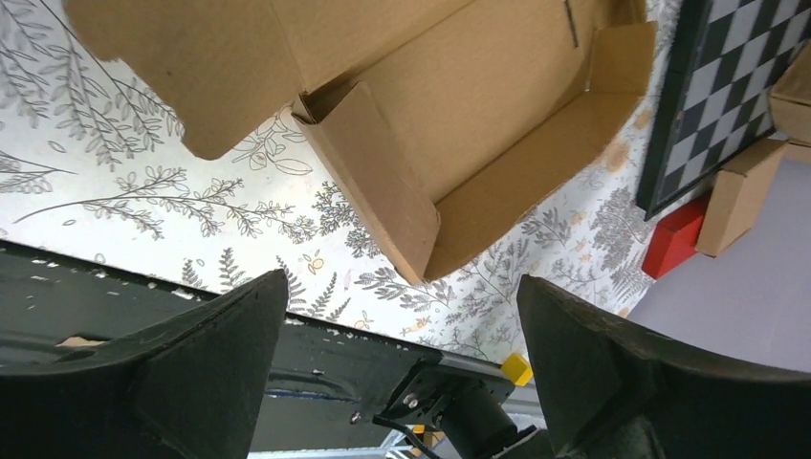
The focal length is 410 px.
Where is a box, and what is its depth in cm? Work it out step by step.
Location: (744, 179)
Opposite edges: (712, 255), (761, 140)
Span in the image = √((761 - 712)² + (255 - 140)²) = 125 px
Actual span ≈ 14.8 cm
Depth = focal length × actual span / span in the image = 410 × 14.8 / 125 = 48.5 cm
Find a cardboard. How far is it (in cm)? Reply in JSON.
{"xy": [789, 99], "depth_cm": 42.6}
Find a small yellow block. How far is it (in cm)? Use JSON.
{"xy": [516, 368], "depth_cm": 47.5}
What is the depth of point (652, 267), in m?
0.54
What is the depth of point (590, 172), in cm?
37.2
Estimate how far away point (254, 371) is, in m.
0.12
